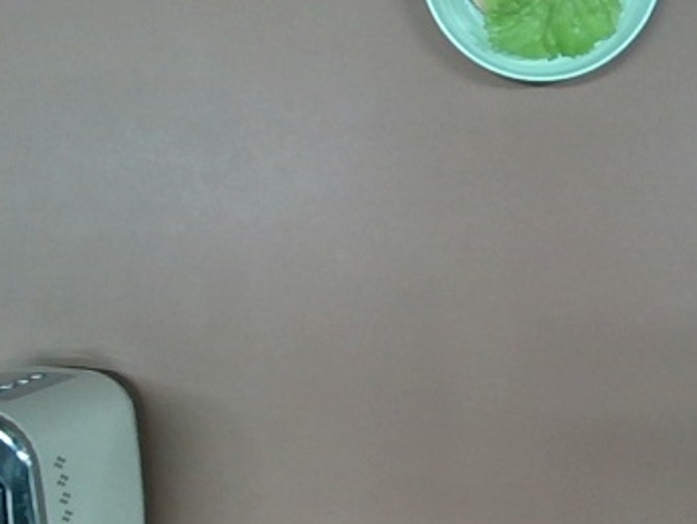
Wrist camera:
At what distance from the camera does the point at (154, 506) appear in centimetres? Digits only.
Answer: 72.4
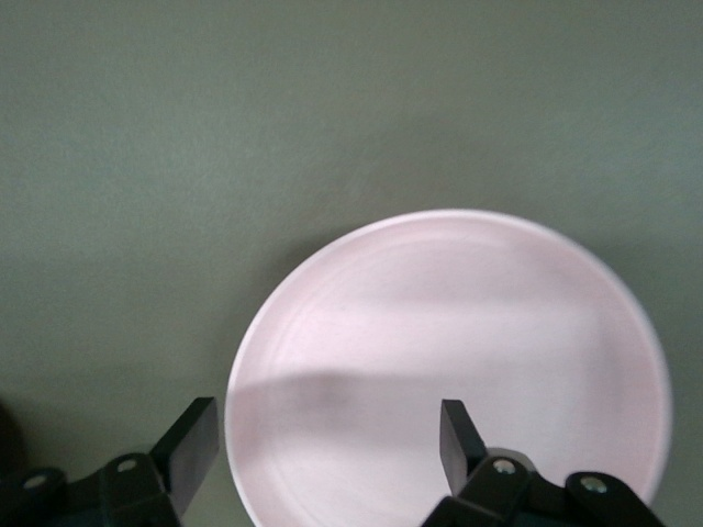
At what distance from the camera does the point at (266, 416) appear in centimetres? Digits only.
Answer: 21.3
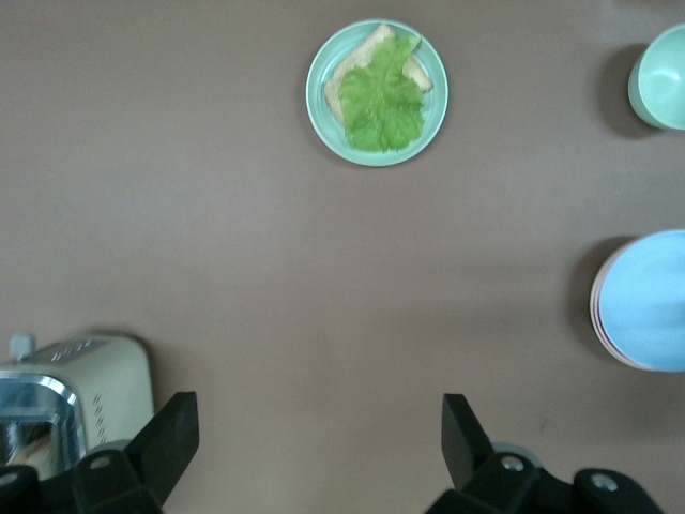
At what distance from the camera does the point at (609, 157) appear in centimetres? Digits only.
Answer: 60.6
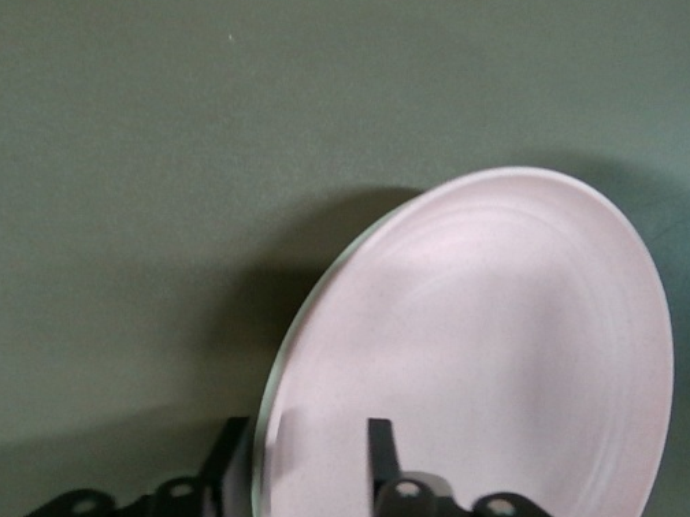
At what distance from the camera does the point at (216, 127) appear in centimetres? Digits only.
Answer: 17.3
